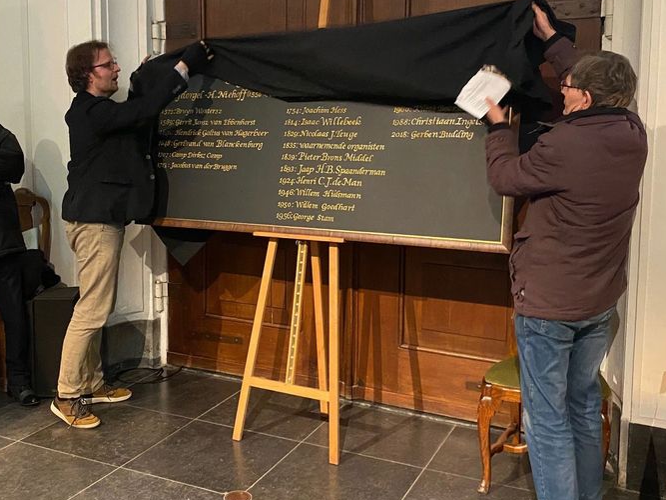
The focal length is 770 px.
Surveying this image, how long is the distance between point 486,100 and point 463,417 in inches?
65.3

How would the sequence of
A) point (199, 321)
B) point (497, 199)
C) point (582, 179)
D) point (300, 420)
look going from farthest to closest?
point (199, 321) → point (300, 420) → point (497, 199) → point (582, 179)

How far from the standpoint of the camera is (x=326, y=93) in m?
3.44

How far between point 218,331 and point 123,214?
1055mm

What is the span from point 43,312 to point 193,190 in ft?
3.48

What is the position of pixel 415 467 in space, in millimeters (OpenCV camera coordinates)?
(355, 933, 3301)

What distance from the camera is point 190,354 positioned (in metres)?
4.55

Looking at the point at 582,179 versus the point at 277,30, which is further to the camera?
the point at 277,30

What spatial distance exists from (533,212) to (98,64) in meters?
2.18

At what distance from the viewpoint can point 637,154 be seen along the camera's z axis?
2408 mm

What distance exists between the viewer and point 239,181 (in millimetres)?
3673

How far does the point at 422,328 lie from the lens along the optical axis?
3.89 m

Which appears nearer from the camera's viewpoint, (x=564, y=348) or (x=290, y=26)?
(x=564, y=348)

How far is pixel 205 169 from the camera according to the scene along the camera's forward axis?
3771mm

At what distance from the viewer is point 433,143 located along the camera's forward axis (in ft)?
10.6

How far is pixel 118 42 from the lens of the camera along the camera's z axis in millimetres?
4334

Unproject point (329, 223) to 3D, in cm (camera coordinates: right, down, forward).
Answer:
(-2, -12, 343)

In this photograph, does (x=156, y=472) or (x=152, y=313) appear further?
(x=152, y=313)

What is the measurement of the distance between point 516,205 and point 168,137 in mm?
1749

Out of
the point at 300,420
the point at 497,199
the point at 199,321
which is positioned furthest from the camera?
the point at 199,321

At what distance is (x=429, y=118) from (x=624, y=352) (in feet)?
4.01

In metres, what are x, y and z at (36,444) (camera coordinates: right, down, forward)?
(-1.36, 0.89, 3.45)

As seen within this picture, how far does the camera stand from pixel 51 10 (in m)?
4.38
